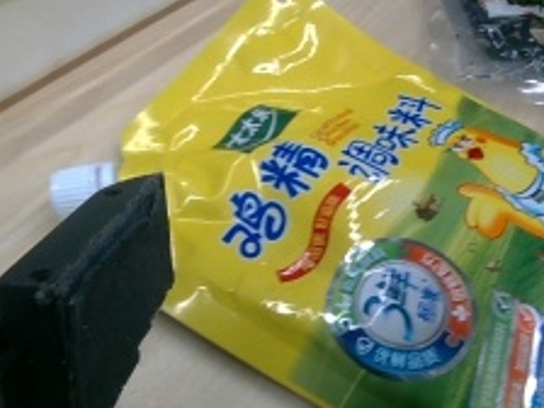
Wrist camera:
Operator: For my depth test, please say which of the yellow seasoning pouch at (384, 244) and the spot at (540, 355) is the farther object.
Robot: the yellow seasoning pouch at (384, 244)
Operator: From the camera, how far is the spot at (268, 265)?
Robot: 6.4 inches
Operator: What depth would a depth sensor at the camera report for the spot at (460, 117)?
Robot: 8.0 inches
Operator: Can you tell how far the spot at (299, 1) is from the camera?
Robot: 9.0 inches
Operator: please estimate depth for the spot at (428, 81)
Robot: 8.8 inches
Operator: If you stretched a string from the yellow seasoning pouch at (384, 244) straight to the spot at (299, 1), how long would it be?
Robot: 4.9 inches
Operator: Let me check the distance from the spot at (435, 47) to the spot at (64, 163).
Robot: 7.3 inches
Operator: How far off is the spot at (64, 163) from whoever took this picture?
Robot: 8.4 inches
